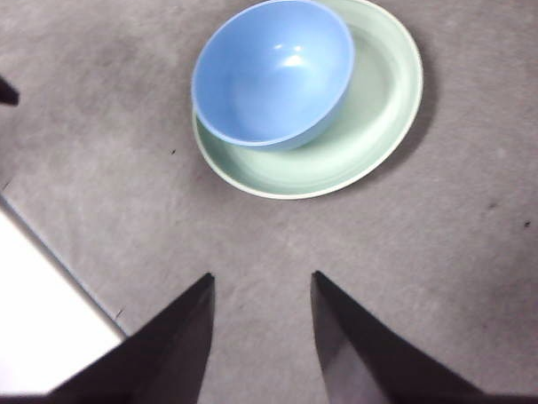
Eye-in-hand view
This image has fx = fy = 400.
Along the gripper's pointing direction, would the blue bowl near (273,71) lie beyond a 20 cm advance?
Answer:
yes
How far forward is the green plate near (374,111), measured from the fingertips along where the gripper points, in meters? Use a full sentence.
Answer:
The along-axis distance from the fingertips to the green plate near (374,111) works out to 0.232 m.
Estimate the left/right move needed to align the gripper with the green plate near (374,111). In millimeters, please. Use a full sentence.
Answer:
The horizontal offset in the image from the tool tip to the green plate near (374,111) is 94 mm right.
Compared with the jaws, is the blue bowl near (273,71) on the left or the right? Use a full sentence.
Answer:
The blue bowl near (273,71) lies to the gripper's right.
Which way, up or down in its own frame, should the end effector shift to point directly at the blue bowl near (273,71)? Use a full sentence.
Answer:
In the gripper frame, the vertical direction toward the blue bowl near (273,71) is up.
